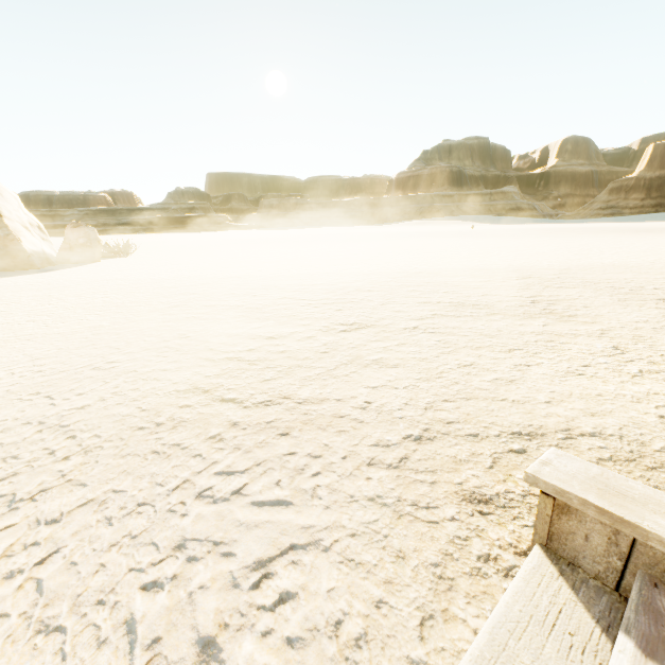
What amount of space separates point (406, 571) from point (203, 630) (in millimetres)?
759

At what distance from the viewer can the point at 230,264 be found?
40.8 ft

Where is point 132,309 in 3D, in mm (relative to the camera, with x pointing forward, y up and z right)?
(5929, 410, -3507)

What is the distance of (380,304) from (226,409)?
3610 mm

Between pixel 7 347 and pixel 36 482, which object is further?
pixel 7 347

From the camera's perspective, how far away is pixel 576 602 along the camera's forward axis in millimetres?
1068

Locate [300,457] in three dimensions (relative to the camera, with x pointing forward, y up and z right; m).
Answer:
(2.01, -0.74, -0.19)

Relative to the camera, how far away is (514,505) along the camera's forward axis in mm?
1631

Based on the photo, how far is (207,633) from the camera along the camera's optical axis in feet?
3.80

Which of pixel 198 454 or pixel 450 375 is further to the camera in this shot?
pixel 450 375

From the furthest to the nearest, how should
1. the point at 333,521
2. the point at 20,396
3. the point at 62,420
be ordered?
1. the point at 20,396
2. the point at 62,420
3. the point at 333,521

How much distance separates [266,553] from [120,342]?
372 centimetres

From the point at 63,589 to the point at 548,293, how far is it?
7.04 metres

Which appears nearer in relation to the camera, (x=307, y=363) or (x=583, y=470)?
(x=583, y=470)

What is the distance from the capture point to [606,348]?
137 inches

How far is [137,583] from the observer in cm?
133

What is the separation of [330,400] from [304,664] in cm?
166

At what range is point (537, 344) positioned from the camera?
12.0ft

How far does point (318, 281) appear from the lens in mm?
8115

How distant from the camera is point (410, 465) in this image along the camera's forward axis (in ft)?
6.30

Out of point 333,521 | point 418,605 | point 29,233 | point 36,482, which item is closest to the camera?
point 418,605

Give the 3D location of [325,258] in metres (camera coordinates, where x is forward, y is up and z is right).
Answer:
(13.56, 2.98, -0.30)

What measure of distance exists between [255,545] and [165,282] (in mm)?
8570
